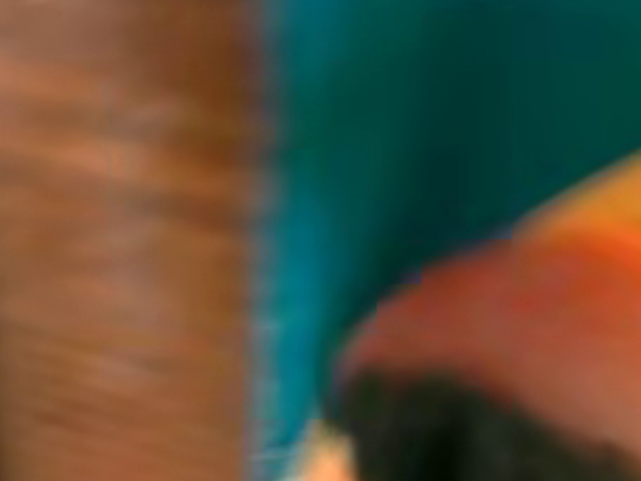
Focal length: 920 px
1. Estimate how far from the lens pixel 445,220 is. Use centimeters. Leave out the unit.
10.8
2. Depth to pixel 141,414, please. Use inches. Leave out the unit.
5.5
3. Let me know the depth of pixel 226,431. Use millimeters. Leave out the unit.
138
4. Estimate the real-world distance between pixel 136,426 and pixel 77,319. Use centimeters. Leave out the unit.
1.8
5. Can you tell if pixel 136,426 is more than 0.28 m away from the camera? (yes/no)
no
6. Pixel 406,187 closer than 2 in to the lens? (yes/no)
no
